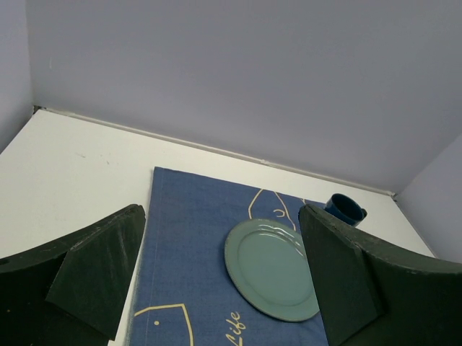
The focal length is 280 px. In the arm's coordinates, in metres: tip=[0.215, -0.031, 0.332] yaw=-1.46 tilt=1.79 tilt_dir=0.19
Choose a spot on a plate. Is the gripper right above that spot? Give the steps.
Plate: at (271, 268)
Spot straight below the gripper: below the image
Gap right in the image ≈ 0.206 m
Gap up in the image ≈ 0.214 m
Image right, in the arm's axes = (cos(yaw), sin(yaw)) = (cos(-1.46), sin(-1.46)) = (0.111, -0.994)
Image up, in the arm's axes = (-sin(yaw), cos(yaw)) = (0.994, 0.111)
Move = gap right × image right + gap up × image up = 0.206 × (0.111, -0.994) + 0.214 × (0.994, 0.111) = (0.236, -0.181) m
Target = tip + move = (0.215, -0.031) + (0.236, -0.181) = (0.451, -0.212) m
Length of the move = √(0.236² + (-0.181)²) = 0.297 m
Lined up (within 0.02 m)? 0.297 ≥ 0.02, so no
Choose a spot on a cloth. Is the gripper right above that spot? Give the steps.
Cloth: at (188, 245)
Spot straight below the gripper: below the image
Gap right in the image ≈ 0.039 m
Gap up in the image ≈ 0.223 m
Image right, in the arm's axes = (cos(yaw), sin(yaw)) = (cos(-1.46), sin(-1.46)) = (0.111, -0.994)
Image up, in the arm's axes = (-sin(yaw), cos(yaw)) = (0.994, 0.111)
Move = gap right × image right + gap up × image up = 0.039 × (0.111, -0.994) + 0.223 × (0.994, 0.111) = (0.226, -0.014) m
Target = tip + move = (0.215, -0.031) + (0.226, -0.014) = (0.441, -0.045) m
Length of the move = √(0.226² + (-0.014)²) = 0.226 m
Lined up (within 0.02 m)? 0.226 ≥ 0.02, so no
